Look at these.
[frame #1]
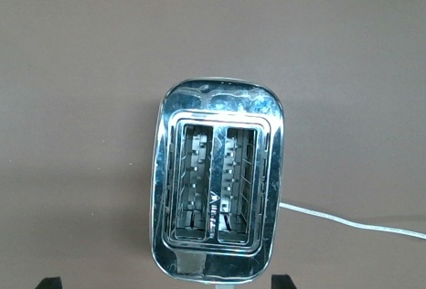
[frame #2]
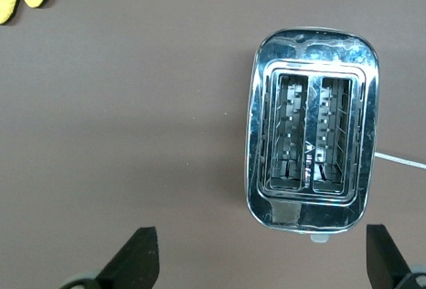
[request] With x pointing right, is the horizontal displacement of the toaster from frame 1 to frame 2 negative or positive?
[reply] positive
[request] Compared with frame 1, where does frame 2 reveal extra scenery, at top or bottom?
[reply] bottom
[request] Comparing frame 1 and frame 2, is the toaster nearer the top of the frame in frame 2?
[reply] yes
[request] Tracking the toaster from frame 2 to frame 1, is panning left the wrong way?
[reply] no
